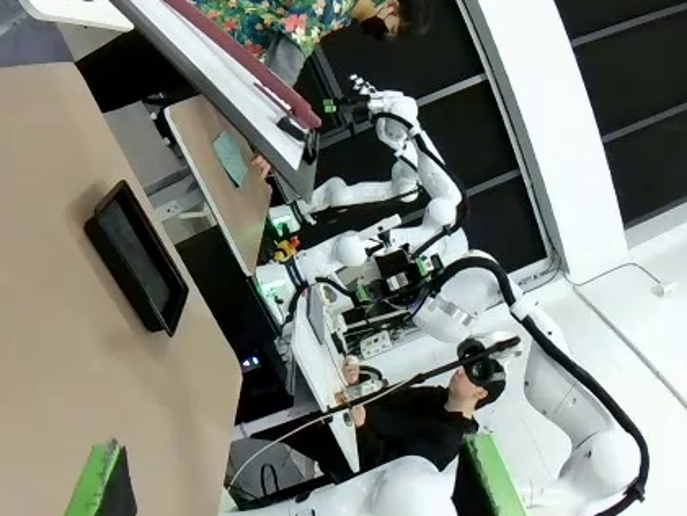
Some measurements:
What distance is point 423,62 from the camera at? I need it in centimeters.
442.3cm.
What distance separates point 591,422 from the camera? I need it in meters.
0.877m.
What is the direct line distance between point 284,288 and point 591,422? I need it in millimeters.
1272mm.
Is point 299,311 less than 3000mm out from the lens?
Yes.
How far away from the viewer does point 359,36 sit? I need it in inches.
170.3in.
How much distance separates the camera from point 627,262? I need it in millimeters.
4732mm.
